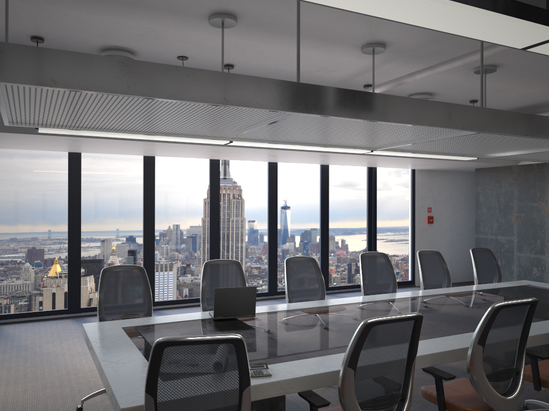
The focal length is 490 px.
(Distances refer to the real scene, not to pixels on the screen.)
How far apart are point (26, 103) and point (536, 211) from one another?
28.9ft

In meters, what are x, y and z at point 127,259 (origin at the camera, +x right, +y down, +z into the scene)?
(-2.40, 0.88, 7.99)

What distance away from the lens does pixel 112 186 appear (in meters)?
7.89

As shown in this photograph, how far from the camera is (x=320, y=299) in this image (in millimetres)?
5352

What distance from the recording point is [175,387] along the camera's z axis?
2.23 m

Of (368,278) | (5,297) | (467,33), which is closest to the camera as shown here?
(467,33)

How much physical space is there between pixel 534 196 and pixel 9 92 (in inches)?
353

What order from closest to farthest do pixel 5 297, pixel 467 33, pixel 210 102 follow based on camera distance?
pixel 467 33 → pixel 210 102 → pixel 5 297

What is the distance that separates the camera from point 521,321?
3.12 meters

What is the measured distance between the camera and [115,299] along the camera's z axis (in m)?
4.41

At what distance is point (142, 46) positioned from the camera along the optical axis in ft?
16.4

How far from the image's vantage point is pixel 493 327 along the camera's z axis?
302cm

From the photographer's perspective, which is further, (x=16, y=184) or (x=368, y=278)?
(x=16, y=184)

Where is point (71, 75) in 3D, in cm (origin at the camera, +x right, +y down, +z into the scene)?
(-101, -65, 244)

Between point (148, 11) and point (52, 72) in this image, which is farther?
point (148, 11)

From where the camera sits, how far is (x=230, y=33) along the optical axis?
15.1 feet

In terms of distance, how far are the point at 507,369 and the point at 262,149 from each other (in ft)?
15.4

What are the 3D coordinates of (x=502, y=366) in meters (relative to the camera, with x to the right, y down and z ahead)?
(1.46, 1.04, 3.12)

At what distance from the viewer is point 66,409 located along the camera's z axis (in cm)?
413

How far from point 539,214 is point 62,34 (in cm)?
830

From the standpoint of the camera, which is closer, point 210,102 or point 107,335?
point 210,102

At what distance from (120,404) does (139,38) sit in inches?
140

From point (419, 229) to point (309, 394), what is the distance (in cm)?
845
